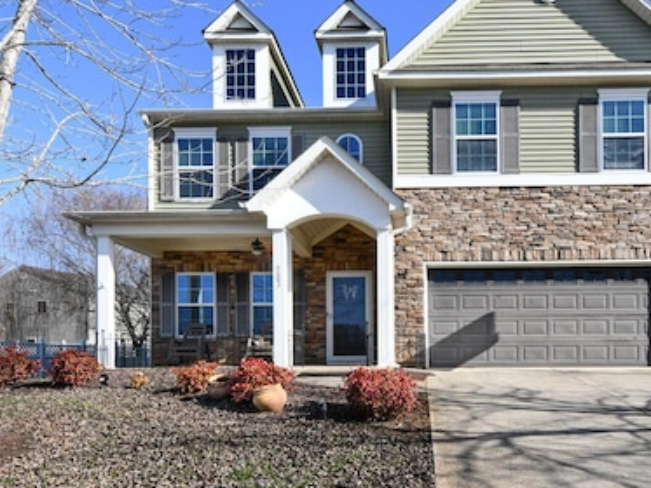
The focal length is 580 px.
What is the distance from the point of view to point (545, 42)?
1180 centimetres

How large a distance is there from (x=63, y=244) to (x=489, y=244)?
22.5m

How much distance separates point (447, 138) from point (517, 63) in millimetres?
2130

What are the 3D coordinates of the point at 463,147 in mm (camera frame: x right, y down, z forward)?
(2859, -2006, 11820)

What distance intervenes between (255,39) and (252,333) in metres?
7.13

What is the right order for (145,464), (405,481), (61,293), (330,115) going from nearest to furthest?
1. (405,481)
2. (145,464)
3. (330,115)
4. (61,293)

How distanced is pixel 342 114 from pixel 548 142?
184 inches

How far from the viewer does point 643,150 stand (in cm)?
1117

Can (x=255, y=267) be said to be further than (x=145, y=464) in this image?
Yes

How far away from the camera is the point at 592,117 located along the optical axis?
37.2 feet

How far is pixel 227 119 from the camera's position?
46.0ft

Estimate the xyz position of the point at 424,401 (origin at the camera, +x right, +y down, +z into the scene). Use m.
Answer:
(1.37, 2.16, 7.84)

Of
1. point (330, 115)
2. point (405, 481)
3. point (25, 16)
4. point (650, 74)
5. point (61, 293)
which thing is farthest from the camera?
point (61, 293)

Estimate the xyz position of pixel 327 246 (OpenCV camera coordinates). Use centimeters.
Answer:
(8, 6, 1334)

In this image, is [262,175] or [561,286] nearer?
[561,286]

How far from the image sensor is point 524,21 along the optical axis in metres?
11.9

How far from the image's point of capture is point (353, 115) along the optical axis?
44.3 ft

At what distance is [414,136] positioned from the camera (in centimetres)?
1199

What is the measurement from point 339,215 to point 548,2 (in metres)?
6.50

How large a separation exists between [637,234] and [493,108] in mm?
3914

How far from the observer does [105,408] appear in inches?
308

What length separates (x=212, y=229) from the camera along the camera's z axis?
12224mm

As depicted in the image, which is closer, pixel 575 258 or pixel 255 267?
pixel 575 258
